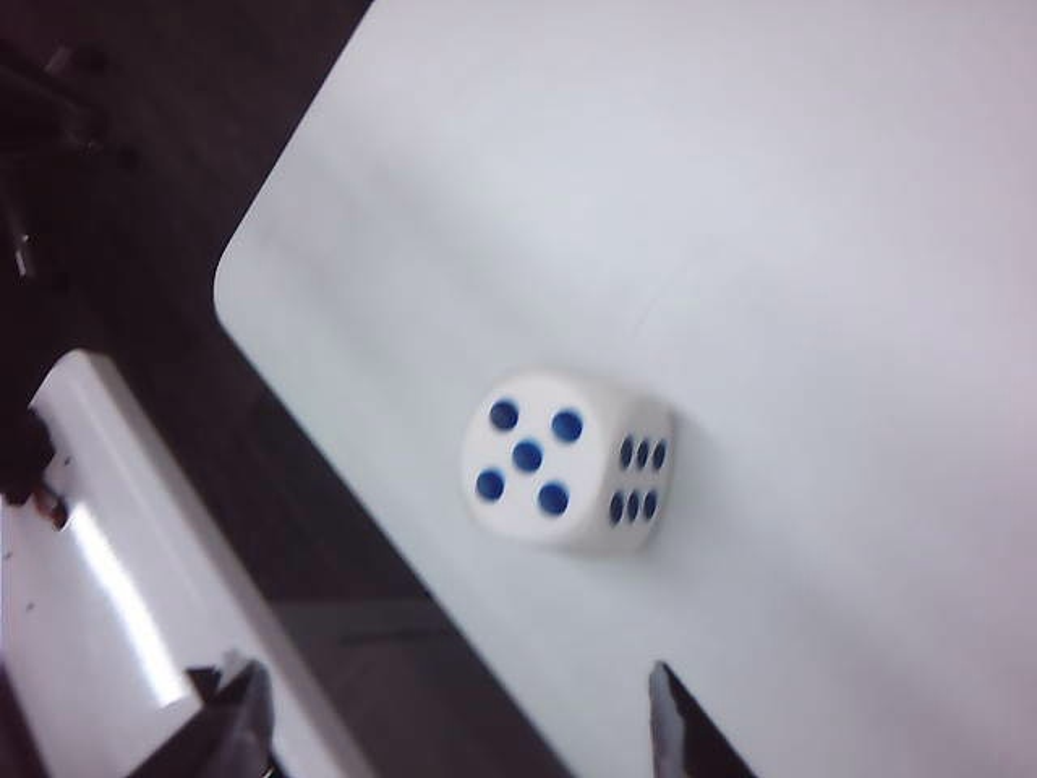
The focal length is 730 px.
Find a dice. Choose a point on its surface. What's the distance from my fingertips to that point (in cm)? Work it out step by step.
Where the fingertips would meet: at (458, 673), depth ≈ 9.6 cm
Dice: at (567, 453), depth ≈ 31.0 cm
Ahead = object depth - fingertip depth = 31.0 - 9.6 = 21.4 cm
Right of the fingertips ≈ 2.6 cm
Down from the fingertips ≈ -0.9 cm
Distance = √(ahead² + right² + down²) = √(21.4² + 2.6² + (-0.9)²) = 21.6 cm
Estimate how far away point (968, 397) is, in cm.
33.4
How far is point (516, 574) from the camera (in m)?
0.432
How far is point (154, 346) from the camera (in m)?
1.815
